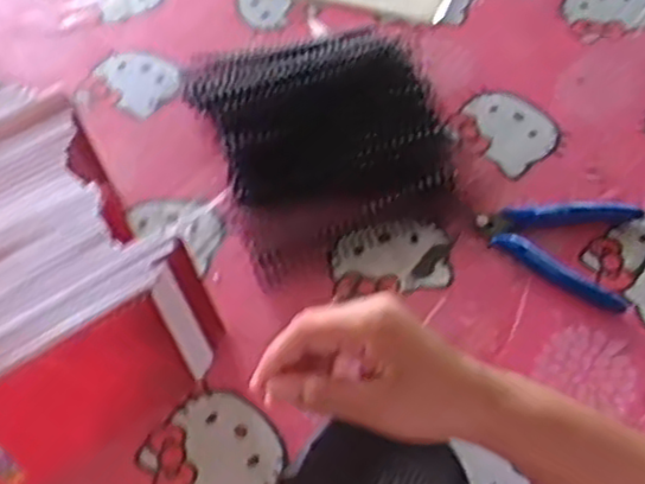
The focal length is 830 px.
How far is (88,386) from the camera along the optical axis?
48.7 centimetres

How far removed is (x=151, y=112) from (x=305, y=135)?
0.13 m

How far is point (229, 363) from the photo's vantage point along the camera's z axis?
52.2cm

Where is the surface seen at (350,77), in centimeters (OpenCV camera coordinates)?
(2.0, -12.0, 60.4)

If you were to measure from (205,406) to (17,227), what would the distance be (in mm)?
156

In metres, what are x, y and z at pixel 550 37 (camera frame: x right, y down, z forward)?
(0.186, -0.167, 0.668)

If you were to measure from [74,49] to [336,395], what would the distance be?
45.3 centimetres

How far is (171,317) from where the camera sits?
0.49 m

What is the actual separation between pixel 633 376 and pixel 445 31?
330 mm

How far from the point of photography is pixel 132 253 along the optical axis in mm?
487

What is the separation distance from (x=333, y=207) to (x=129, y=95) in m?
0.20

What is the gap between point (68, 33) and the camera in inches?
28.67

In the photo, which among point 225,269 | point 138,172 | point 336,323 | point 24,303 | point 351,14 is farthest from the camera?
point 351,14

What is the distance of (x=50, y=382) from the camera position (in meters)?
0.47

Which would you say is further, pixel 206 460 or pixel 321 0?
pixel 321 0

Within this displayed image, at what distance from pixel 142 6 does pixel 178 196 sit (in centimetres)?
22.3

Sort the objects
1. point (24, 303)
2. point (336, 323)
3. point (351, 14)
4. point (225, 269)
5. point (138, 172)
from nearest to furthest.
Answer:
point (336, 323) < point (24, 303) < point (225, 269) < point (138, 172) < point (351, 14)

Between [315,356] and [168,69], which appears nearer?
[315,356]

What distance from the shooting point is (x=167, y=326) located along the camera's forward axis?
0.49m

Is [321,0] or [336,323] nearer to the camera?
[336,323]

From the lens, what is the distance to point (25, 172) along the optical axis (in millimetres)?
521

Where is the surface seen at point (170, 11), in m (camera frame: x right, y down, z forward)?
(-0.134, -0.203, 0.734)

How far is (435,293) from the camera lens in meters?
0.54
